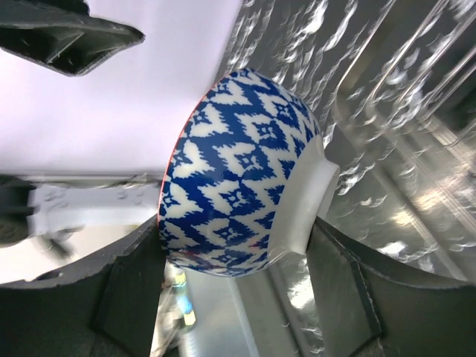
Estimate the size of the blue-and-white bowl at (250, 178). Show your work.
True size ≈ 9.3 cm
Edge pixels: (201, 270), (294, 95)
Size in the image = √((294 − 201)² + (270 − 95)²) = 198 px
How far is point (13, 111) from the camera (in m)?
0.628
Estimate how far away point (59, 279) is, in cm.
6.8
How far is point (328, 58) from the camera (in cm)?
37.3
